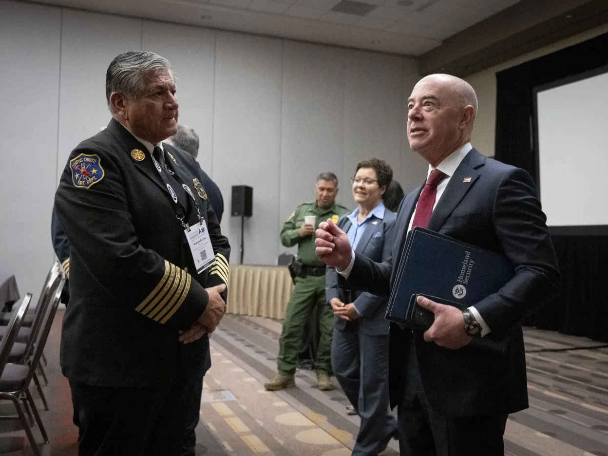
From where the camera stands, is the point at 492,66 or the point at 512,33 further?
the point at 492,66

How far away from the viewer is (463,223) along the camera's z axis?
1.42 m

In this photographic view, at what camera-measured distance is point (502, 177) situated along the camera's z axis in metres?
1.40

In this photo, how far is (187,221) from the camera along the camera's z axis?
1.58 metres

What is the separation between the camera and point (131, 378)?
1.41 meters

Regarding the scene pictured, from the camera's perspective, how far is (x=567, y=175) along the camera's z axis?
7083 mm

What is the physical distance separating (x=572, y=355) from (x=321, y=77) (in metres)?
5.99

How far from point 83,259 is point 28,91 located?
755cm

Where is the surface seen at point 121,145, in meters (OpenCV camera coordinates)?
(-0.50, -0.22, 1.50)

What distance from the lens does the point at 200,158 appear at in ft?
28.3

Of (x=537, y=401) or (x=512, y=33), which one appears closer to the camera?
(x=537, y=401)

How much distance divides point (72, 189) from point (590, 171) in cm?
675

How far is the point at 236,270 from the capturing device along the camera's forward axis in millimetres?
7544

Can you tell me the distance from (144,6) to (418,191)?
7363mm

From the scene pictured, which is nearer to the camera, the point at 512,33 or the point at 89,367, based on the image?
the point at 89,367

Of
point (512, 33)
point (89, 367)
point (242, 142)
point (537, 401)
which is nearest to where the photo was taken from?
point (89, 367)

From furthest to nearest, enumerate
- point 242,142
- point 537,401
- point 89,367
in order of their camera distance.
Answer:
point 242,142
point 537,401
point 89,367

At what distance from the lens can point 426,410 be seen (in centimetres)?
150

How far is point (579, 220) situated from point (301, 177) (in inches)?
168

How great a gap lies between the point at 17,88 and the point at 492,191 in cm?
804

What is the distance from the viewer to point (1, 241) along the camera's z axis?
7.65 metres

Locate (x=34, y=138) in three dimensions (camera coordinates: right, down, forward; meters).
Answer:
(-3.85, -1.28, 7.85)

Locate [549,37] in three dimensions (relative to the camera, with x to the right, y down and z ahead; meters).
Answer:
(3.37, -2.62, 7.54)
